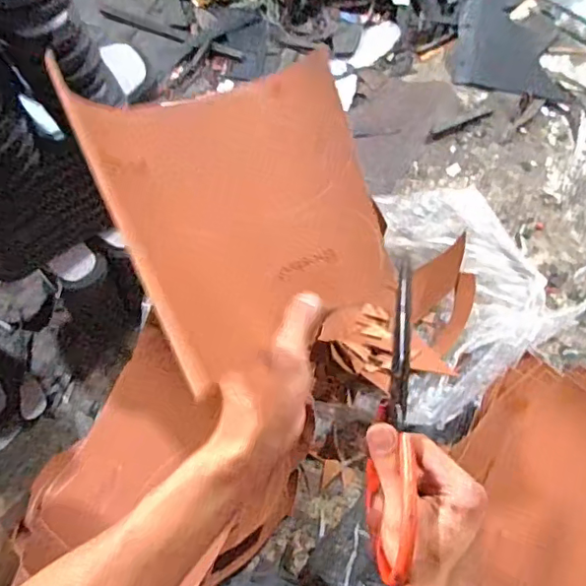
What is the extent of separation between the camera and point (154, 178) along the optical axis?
34.1cm

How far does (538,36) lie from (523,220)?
327mm

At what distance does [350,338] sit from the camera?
0.668 meters

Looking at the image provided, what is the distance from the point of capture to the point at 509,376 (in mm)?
592

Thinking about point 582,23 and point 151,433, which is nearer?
point 151,433

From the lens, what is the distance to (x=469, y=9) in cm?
89.2

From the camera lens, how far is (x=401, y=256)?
2.299ft

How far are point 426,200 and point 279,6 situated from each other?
18.88 inches

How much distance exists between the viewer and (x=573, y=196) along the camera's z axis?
0.768 metres

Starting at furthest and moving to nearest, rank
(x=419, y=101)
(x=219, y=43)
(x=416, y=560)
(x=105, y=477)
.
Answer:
(x=219, y=43) > (x=419, y=101) > (x=105, y=477) > (x=416, y=560)

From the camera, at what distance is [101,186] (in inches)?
10.57

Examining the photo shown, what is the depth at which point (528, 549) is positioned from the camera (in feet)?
1.657

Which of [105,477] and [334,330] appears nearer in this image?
[105,477]

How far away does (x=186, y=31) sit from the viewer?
0.941 metres

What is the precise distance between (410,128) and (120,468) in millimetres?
602

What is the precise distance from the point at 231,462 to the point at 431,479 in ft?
0.450

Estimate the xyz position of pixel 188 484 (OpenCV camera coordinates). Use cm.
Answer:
(-6.6, 12.0, 34.4)

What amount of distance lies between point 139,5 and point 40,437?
73.9 cm

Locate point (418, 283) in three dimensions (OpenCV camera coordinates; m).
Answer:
(0.159, -0.012, 0.697)

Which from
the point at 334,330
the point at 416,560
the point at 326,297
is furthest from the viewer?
the point at 334,330

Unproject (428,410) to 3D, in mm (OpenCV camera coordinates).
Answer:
(148, 127, 595)

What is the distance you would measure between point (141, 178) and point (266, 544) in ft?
1.430

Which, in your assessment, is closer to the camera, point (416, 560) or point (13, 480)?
point (416, 560)
